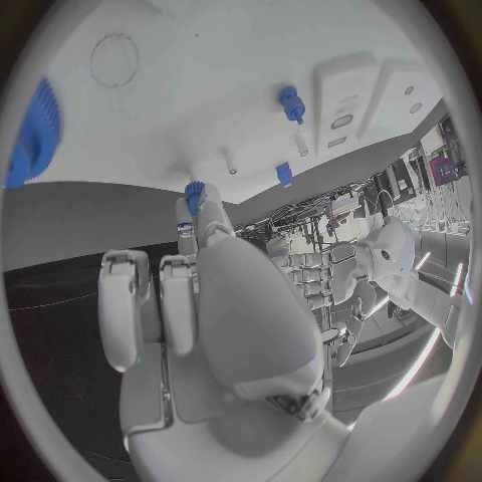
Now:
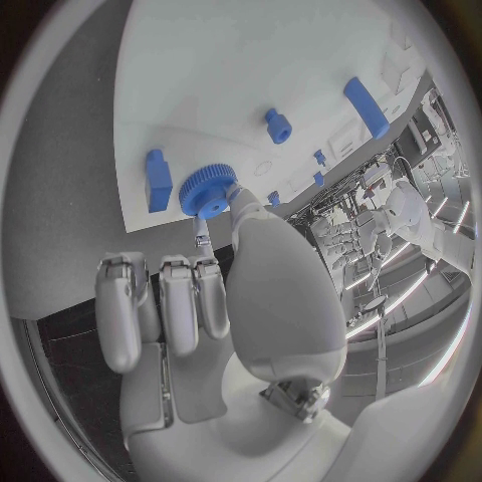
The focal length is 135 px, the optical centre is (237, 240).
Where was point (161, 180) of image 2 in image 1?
moved
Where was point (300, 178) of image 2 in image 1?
[251, 159]
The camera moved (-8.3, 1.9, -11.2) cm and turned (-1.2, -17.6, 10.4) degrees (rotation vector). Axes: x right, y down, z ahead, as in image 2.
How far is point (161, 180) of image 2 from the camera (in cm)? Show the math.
In image 1: it moved, so can't triangulate
Depth by eye ≈ 6.6 cm
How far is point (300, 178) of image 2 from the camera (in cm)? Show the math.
In image 1: (251, 159)
Lens distortion: too large to triangulate
Depth by eye ≈ 24.2 cm
